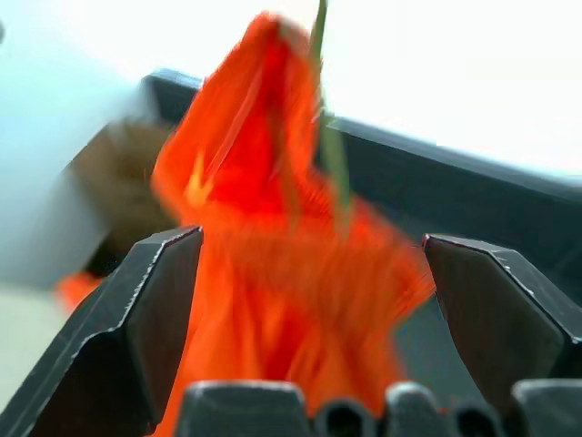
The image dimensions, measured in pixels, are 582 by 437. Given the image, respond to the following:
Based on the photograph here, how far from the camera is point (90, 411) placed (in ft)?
0.182

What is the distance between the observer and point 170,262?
0.252 ft

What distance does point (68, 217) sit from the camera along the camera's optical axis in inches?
33.88

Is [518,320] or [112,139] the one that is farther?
[112,139]

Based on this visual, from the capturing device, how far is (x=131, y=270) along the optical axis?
6.9cm

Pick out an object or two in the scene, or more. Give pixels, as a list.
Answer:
- shorts [274,274]
- wire hanger [329,137]

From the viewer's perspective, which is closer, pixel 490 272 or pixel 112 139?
pixel 490 272

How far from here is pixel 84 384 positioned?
0.181 ft

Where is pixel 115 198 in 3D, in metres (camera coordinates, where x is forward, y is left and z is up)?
(0.856, 0.413, 0.045)

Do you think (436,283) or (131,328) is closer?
(131,328)

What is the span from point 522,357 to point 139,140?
3.028 feet

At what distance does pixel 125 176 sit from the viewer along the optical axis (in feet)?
2.819

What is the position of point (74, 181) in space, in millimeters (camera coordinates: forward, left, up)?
(844, 506, 85)

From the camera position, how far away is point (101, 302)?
63 mm

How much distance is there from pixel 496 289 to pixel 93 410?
0.251 ft

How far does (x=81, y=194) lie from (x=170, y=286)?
3.004 feet

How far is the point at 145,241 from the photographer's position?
0.269ft
